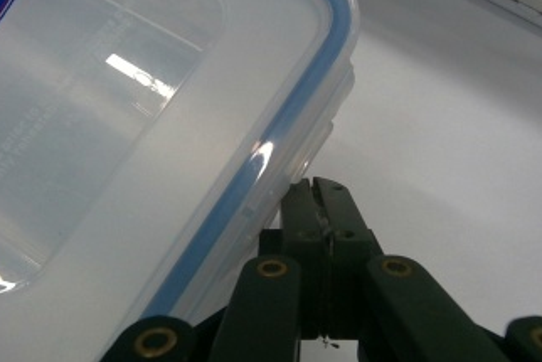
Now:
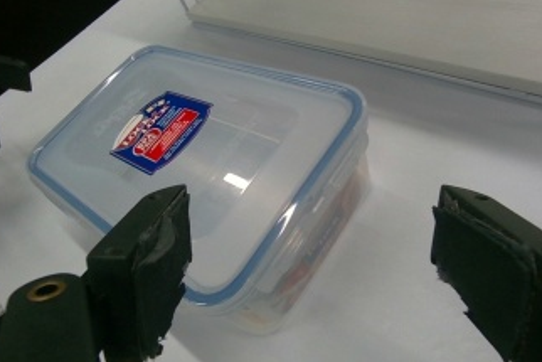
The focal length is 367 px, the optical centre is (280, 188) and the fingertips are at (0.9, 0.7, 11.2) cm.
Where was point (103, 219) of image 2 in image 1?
out of view
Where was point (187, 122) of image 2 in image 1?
out of view
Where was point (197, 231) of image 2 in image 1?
[18, 261]
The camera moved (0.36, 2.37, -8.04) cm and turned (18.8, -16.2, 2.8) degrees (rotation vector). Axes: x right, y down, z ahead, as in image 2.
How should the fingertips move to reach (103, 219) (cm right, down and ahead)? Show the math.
Same point in image 1: out of view, so can't triangulate
Estimated depth ≈ 17.9 cm
Right of the camera = (x - centre x) * depth / focal length = (103 - 280) * 17.9 / 367 = -8.6 cm
Down from the camera = (y - centre y) * depth / focal length = (219 - 188) * 17.9 / 367 = 1.5 cm
Offset = (right, down, depth) - fingertips = (-8.6, 1.5, 17.9) - (0.9, 0.7, 11.2) = (-9.5, 0.8, 6.7) cm
Between the fingers? no
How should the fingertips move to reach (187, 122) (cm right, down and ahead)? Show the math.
Same point in image 1: out of view, so can't triangulate
Estimated depth ≈ 19.5 cm
Right of the camera = (x - centre x) * depth / focal length = (187 - 280) * 19.5 / 367 = -4.9 cm
Down from the camera = (y - centre y) * depth / focal length = (122 - 188) * 19.5 / 367 = -3.5 cm
Offset = (right, down, depth) - fingertips = (-4.9, -3.5, 19.5) - (0.9, 0.7, 11.2) = (-5.8, -4.2, 8.3) cm
Between the fingers? no
